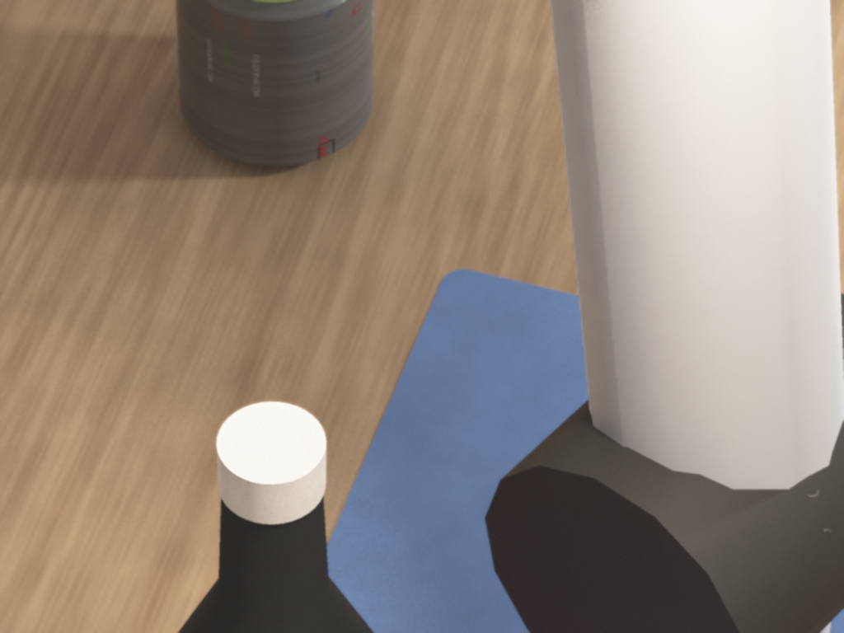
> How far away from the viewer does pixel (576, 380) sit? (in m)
about 1.48 meters
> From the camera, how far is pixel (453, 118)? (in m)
about 1.58 meters
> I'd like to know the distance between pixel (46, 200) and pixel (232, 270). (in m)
about 0.08 meters
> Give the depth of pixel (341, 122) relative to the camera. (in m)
about 1.55 meters
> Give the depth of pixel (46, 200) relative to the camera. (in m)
about 1.54 meters
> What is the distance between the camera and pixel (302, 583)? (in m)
about 1.08 meters
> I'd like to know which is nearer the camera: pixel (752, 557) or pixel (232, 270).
pixel (752, 557)
